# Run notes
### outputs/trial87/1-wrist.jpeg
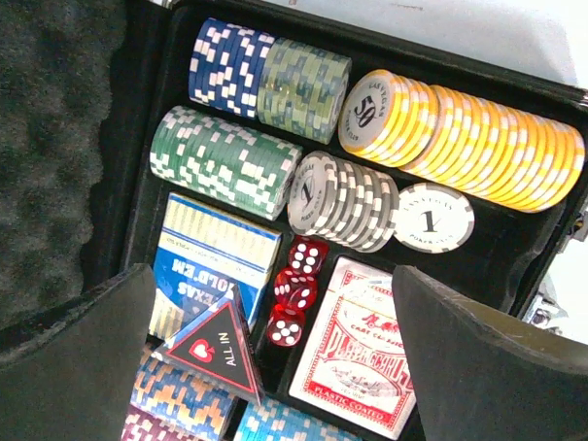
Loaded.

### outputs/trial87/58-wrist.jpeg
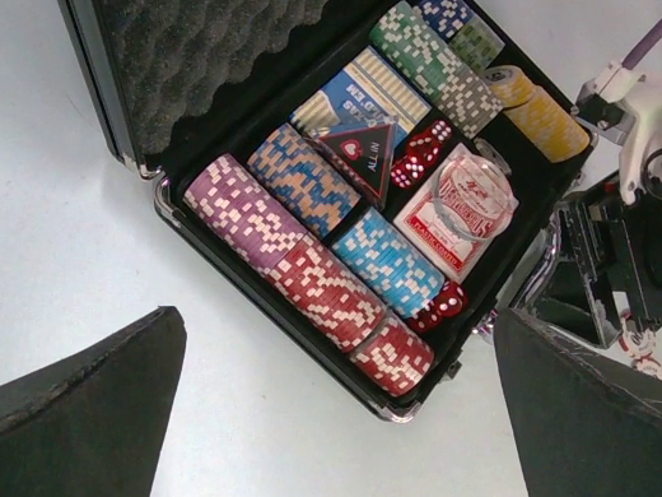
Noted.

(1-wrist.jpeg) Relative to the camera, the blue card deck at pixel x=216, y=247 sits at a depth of 226mm.
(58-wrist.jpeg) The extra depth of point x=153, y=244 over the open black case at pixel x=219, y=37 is 46mm.
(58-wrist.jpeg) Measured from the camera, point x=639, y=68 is 537mm away.
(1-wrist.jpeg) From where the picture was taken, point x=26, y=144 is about 177mm away.
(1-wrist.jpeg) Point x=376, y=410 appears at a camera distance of 230mm.
